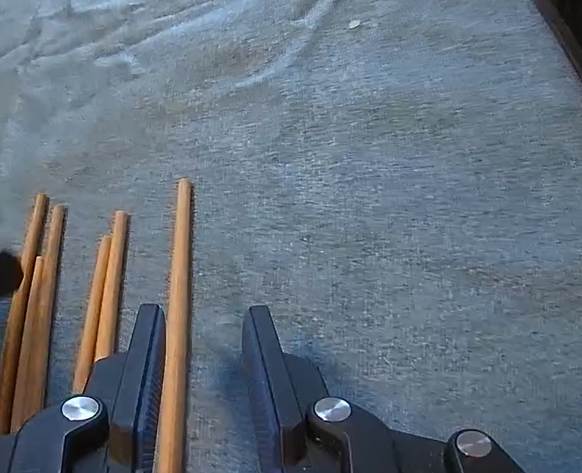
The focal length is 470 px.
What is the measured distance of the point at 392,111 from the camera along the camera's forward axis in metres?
0.175

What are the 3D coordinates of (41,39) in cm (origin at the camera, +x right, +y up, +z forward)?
(-16.6, 13.5, 26.5)

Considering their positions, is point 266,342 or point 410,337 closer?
point 266,342

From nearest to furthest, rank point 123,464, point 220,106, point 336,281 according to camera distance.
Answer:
point 123,464, point 336,281, point 220,106

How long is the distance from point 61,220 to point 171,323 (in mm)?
79

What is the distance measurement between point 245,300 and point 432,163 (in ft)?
0.269

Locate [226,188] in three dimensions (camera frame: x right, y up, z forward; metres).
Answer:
(-0.025, 0.019, 0.180)

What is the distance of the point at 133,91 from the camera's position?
21.6 centimetres

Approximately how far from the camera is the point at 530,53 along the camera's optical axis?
6.66 inches

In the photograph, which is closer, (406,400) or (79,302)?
(406,400)

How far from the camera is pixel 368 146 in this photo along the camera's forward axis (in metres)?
0.172

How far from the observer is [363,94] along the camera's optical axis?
0.181 metres

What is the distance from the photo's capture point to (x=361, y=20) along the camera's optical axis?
0.646ft

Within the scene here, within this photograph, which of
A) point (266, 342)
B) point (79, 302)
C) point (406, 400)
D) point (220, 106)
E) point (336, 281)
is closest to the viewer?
point (266, 342)

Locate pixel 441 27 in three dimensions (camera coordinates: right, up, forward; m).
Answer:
(0.070, 0.089, 0.185)

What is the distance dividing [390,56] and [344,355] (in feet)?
0.399

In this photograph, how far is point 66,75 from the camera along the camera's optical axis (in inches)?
9.38

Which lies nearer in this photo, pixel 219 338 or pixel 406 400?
pixel 406 400

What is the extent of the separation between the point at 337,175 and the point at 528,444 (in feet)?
0.377

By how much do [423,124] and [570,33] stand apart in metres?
0.083

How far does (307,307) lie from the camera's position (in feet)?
0.507

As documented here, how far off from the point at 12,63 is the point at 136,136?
0.497ft

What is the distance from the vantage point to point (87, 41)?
24.6cm
